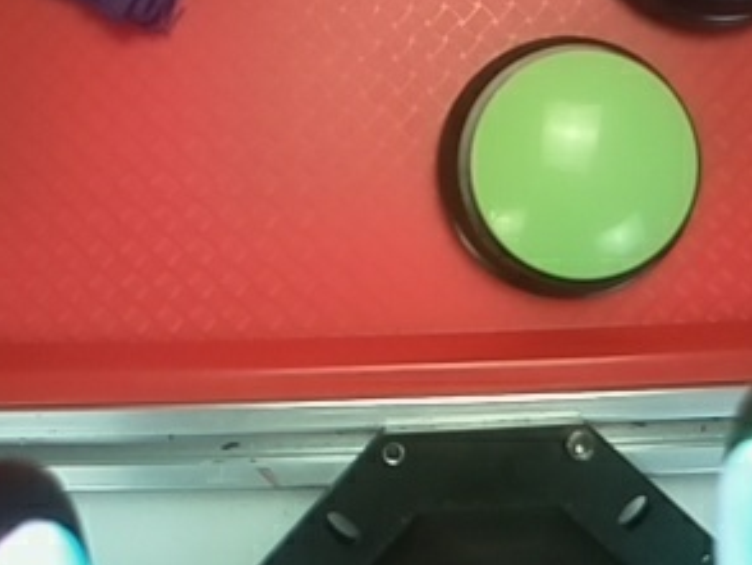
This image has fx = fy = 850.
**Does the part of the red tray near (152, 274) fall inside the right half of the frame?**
No.

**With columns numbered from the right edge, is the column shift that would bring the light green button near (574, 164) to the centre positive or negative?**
Positive.

